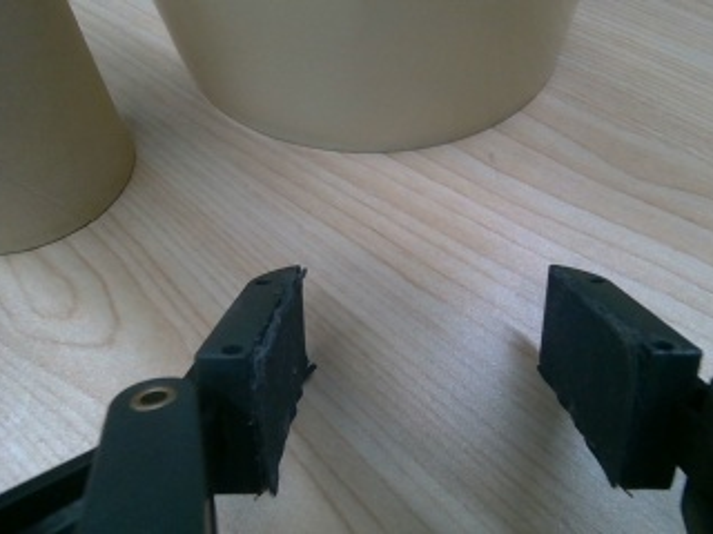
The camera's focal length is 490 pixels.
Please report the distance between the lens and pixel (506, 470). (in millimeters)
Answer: About 95 millimeters
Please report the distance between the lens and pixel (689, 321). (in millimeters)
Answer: About 110 millimeters
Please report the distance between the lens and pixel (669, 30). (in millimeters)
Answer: About 169 millimeters
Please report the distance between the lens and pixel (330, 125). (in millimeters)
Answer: About 136 millimeters
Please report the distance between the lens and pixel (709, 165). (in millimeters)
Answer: About 135 millimeters
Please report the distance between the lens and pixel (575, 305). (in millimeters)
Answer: About 78 millimeters
